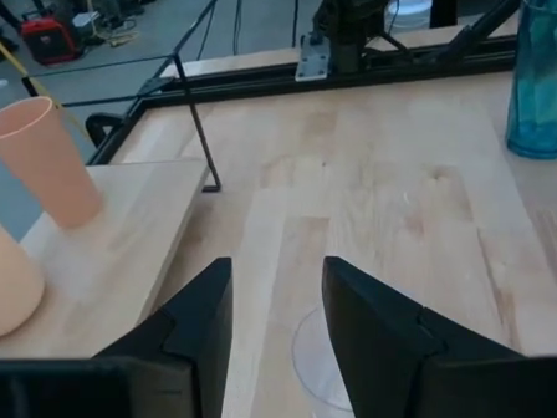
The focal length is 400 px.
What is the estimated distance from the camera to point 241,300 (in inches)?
15.16

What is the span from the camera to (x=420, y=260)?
38.4 centimetres

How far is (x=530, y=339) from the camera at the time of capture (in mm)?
317

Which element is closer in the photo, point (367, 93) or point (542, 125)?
point (542, 125)

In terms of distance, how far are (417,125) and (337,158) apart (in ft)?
0.38

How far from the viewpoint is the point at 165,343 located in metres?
0.06

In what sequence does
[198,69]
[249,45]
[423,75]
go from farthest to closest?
[249,45]
[198,69]
[423,75]

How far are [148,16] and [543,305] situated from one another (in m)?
4.67

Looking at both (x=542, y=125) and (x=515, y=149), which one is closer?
(x=542, y=125)

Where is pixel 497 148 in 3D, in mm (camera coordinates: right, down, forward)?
(247, -68, 477)

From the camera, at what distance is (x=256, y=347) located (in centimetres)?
34.7

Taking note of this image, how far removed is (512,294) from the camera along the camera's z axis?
345 millimetres

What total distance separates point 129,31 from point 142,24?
19.1 centimetres

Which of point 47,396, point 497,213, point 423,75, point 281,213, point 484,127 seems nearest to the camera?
point 47,396

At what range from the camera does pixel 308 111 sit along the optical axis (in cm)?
60.8

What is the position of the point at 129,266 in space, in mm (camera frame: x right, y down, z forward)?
(-144, 56, 377)

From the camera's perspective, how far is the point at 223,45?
311.1cm

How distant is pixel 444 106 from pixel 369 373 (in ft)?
1.78

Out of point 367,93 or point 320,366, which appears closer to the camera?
point 320,366

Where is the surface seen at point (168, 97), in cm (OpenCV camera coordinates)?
(-19.7, -19.8, 70.1)

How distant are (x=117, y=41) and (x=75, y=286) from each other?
404.5cm

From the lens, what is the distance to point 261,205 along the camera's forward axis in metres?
0.48

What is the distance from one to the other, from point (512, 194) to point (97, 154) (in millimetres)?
547
